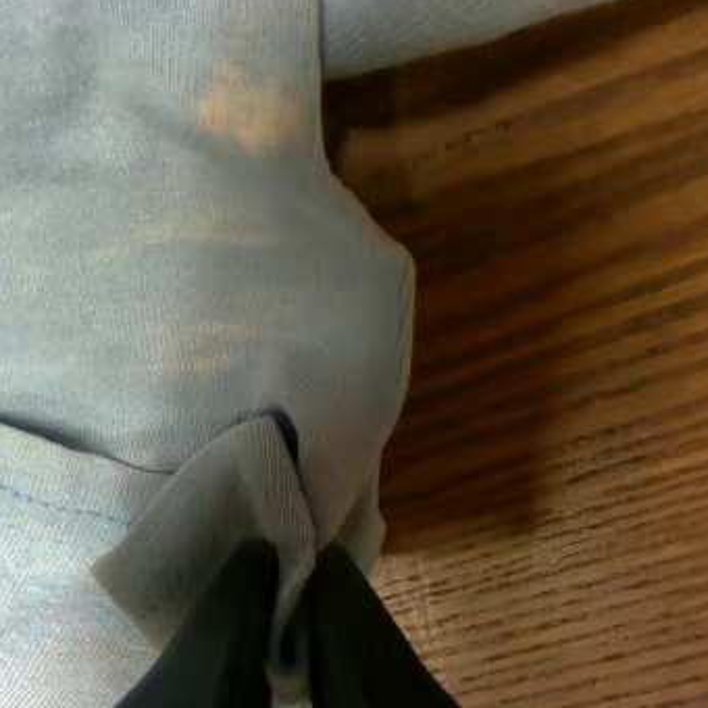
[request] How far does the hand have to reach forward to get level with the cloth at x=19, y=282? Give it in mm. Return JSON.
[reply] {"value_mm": 14}
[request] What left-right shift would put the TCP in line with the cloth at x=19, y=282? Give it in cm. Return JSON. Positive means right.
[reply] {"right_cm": -3.7}
